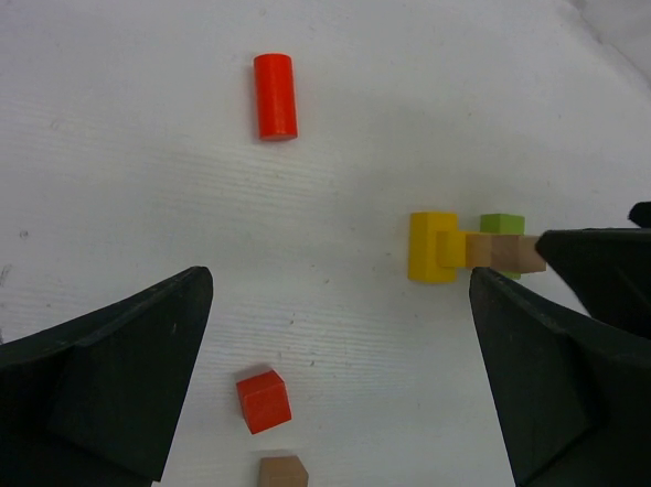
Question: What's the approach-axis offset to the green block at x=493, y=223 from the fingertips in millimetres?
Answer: 144mm in the pointing direction.

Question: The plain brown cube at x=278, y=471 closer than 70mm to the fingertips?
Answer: Nope.

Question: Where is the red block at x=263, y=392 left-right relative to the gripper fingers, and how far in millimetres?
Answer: Maybe 49mm left.

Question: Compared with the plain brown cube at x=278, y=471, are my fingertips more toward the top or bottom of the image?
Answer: The fingertips are closer to the top edge than the plain brown cube at x=278, y=471.

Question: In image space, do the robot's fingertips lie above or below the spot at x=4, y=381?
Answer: The robot's fingertips appear above the spot at x=4, y=381 in the image.

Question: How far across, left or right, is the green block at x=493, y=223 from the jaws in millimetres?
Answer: My estimate is 114mm right.

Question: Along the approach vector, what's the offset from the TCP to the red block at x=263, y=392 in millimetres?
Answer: 15mm or so.

